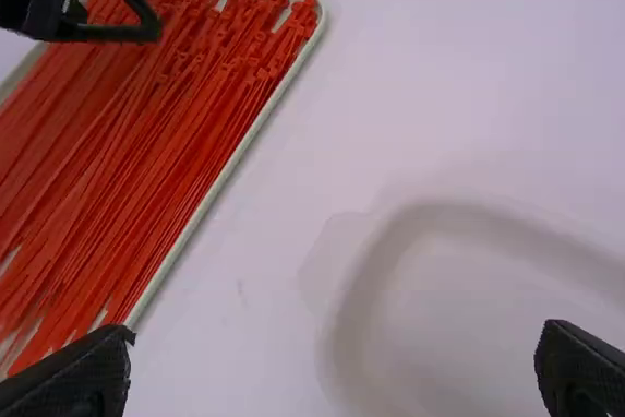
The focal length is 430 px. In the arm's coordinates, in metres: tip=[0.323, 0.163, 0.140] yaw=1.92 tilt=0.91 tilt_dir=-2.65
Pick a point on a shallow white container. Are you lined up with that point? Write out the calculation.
Shallow white container: at (496, 329)
Where the gripper would land if it went straight down: (392, 374)
Error right in the image: about 0.063 m
Error up in the image: about 0.023 m
Image right, in the arm's axes = (cos(yaw), sin(yaw)) = (cos(1.92), sin(1.92)) = (-0.342, 0.940)
Image up, in the arm's axes = (-sin(yaw), cos(yaw)) = (-0.940, -0.342)
Move = error right * image right + error up * image up = 0.063 * (-0.342, 0.940) + 0.023 * (-0.940, -0.342) = (-0.043, 0.051) m
Goal = tip + move = (0.323, 0.163) + (-0.043, 0.051) = (0.280, 0.214) m
Distance to move = sqrt((-0.043)^2 + 0.051^2) = 0.067 m
Lined up (within 0.02 m)? 0.067 >= 0.02, so no
